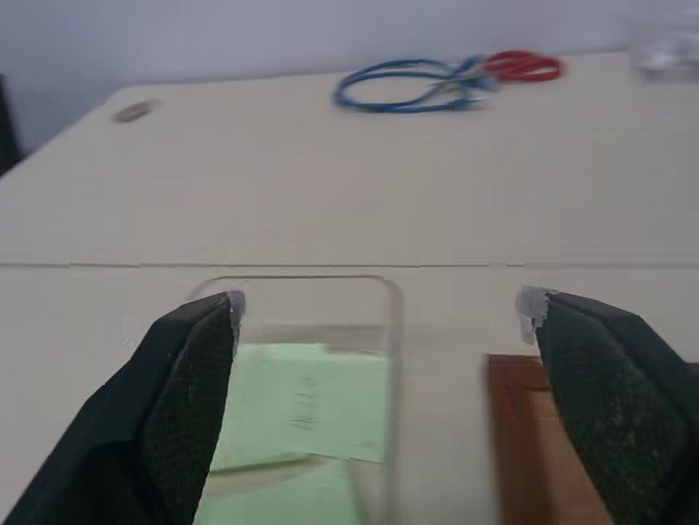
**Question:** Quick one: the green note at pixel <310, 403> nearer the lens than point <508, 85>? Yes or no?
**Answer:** Yes.

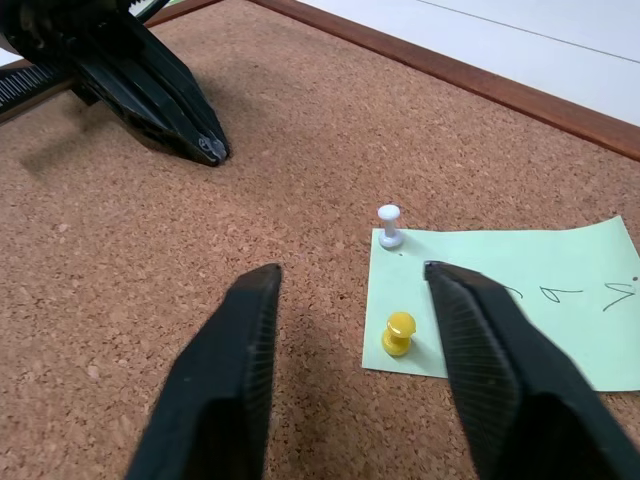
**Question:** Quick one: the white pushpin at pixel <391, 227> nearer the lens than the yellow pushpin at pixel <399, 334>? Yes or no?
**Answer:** No.

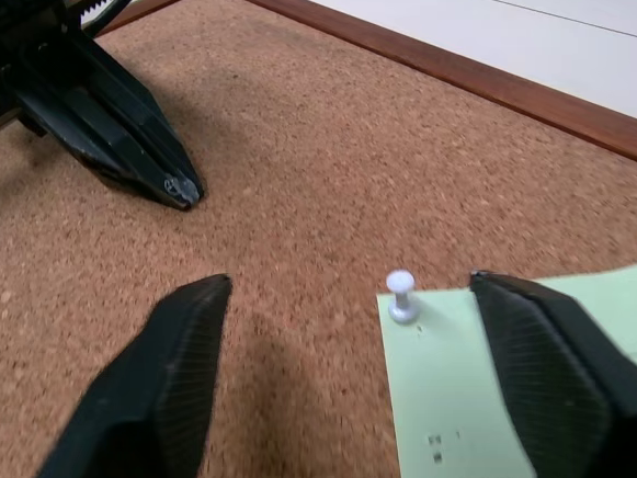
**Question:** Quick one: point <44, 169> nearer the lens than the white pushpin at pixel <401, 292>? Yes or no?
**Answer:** No.

